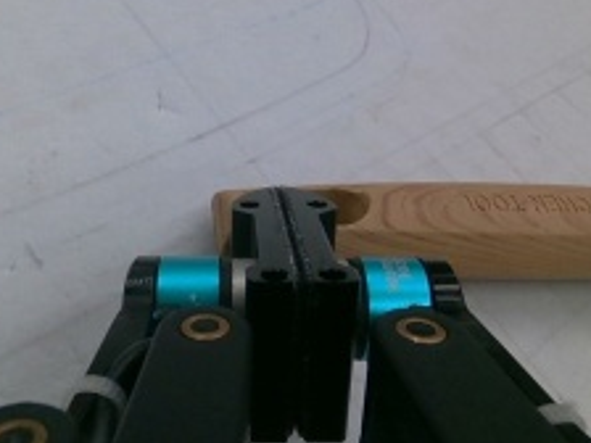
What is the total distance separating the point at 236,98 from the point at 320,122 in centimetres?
2.2

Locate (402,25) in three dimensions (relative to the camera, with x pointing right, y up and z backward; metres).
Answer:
(0.032, 0.060, -0.178)

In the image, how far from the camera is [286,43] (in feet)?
0.518

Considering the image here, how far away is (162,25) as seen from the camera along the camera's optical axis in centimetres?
14.8

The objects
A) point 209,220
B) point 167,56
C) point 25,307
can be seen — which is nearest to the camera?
point 25,307

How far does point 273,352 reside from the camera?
0.242 ft

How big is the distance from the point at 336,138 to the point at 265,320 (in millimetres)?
81

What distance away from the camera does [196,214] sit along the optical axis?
121 mm

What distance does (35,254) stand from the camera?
0.106m

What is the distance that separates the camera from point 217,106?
139 mm

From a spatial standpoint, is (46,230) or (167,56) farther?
(167,56)

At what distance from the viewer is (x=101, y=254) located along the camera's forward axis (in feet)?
0.360

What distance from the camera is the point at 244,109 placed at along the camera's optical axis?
14.1cm

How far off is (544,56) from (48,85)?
151 mm

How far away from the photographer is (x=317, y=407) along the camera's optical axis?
0.077 metres

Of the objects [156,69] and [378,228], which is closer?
[378,228]

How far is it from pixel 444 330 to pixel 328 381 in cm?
1.6

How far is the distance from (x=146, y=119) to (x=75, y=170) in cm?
2.2

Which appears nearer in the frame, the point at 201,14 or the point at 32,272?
the point at 32,272

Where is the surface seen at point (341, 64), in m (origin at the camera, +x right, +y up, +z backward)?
(0.012, 0.043, -0.160)

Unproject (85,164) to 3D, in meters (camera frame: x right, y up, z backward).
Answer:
(-0.045, 0.012, -0.119)

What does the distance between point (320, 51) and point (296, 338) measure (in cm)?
10.6

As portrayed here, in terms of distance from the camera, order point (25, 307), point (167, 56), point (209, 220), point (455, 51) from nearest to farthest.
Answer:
point (25, 307) → point (209, 220) → point (167, 56) → point (455, 51)
